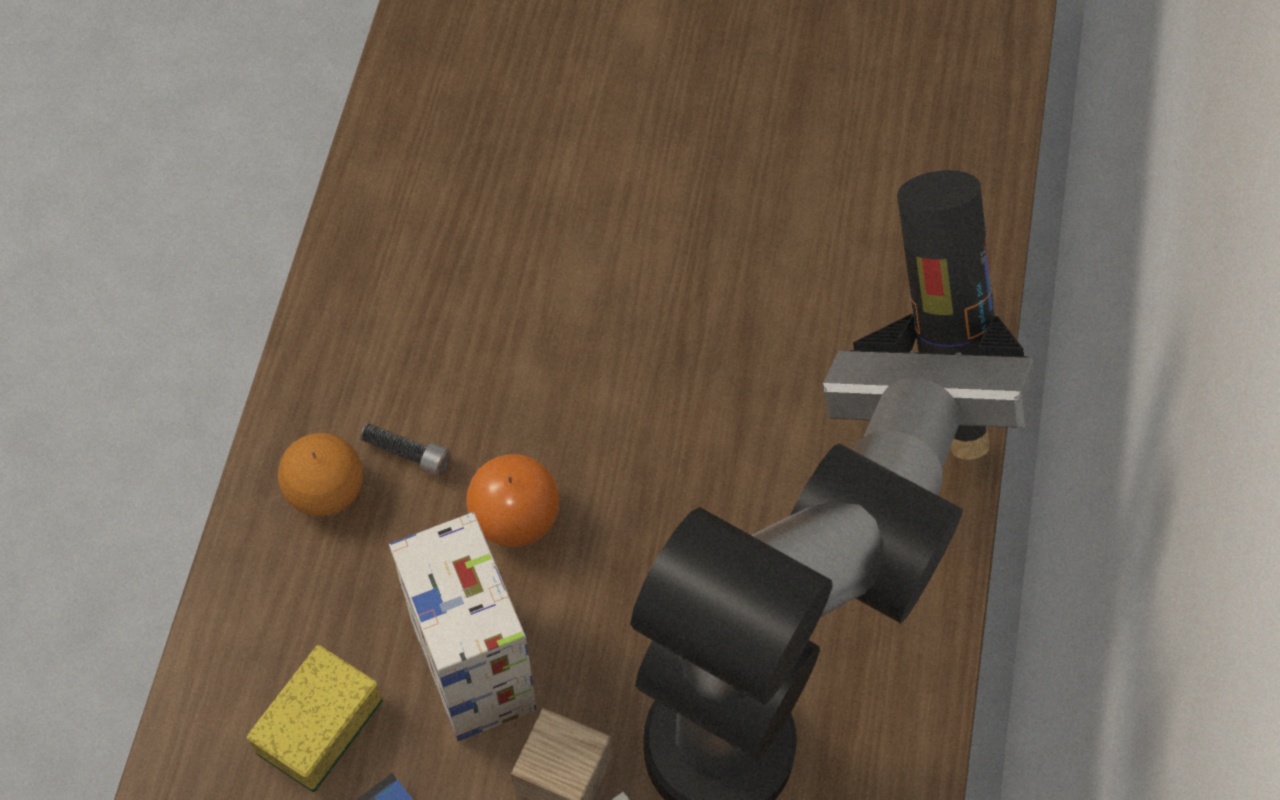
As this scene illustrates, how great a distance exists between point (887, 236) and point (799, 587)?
581 millimetres

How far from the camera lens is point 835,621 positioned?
1448 mm

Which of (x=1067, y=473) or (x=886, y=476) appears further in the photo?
(x=1067, y=473)

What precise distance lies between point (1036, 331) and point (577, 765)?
1194 millimetres

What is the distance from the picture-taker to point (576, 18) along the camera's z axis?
67.98 inches

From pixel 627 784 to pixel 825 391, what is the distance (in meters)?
0.322

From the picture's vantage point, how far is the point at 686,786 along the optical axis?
1.351m

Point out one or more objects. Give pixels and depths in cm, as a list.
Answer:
- sponge (315, 718): 137.1 cm
- bottle (948, 273): 136.8 cm

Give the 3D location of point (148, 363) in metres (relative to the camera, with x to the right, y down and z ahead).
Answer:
(-0.605, -0.045, 2.330)

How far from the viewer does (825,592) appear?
3.696 feet

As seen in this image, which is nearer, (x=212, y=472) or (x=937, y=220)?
(x=937, y=220)

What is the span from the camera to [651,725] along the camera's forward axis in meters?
1.373

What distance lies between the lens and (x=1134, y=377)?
165.8 cm

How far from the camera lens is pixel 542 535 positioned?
145.5 cm

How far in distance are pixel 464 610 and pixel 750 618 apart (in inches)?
10.59

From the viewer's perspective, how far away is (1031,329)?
7.713ft

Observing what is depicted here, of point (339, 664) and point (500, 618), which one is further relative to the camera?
point (339, 664)

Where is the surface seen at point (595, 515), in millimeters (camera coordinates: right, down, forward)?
(-35, 91, 1491)
